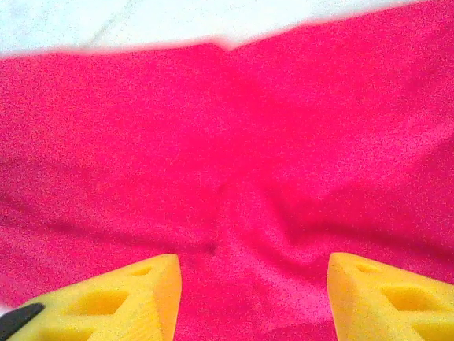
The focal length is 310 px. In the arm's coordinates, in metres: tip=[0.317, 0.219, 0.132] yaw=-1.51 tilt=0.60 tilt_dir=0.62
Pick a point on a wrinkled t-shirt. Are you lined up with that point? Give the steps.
Wrinkled t-shirt: at (260, 136)
Where the gripper would land, going straight down: (310, 215)
Error right in the image: about -0.032 m
Error up in the image: about 0.051 m
Image right, in the arm's axes = (cos(yaw), sin(yaw)) = (cos(-1.51), sin(-1.51)) = (0.061, -0.998)
Image up, in the arm's axes = (-sin(yaw), cos(yaw)) = (0.998, 0.061)
Move = error right * image right + error up * image up = -0.032 * (0.061, -0.998) + 0.051 * (0.998, 0.061) = (0.049, 0.035) m
Target = tip + move = (0.317, 0.219) + (0.049, 0.035) = (0.366, 0.254) m
Length of the move = sqrt(0.049^2 + 0.035^2) = 0.060 m
Lined up (within 0.02 m)? 0.060 >= 0.02, so no
